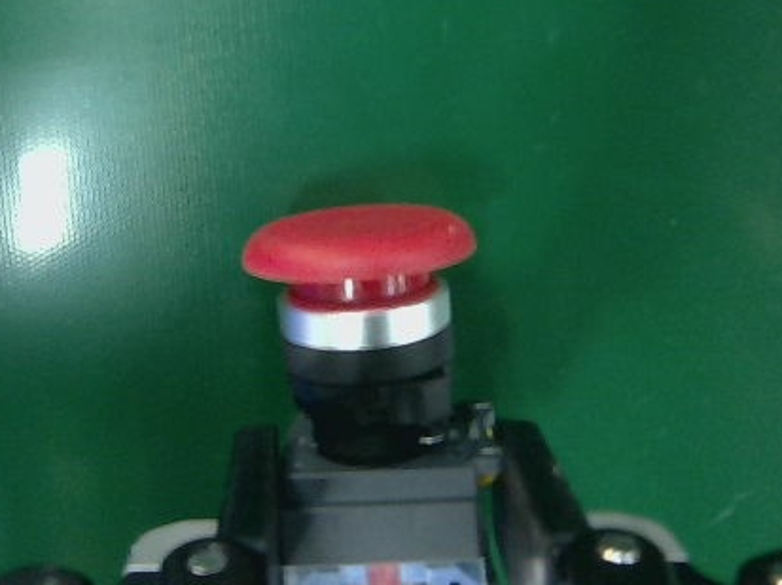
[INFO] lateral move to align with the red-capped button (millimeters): 8 left
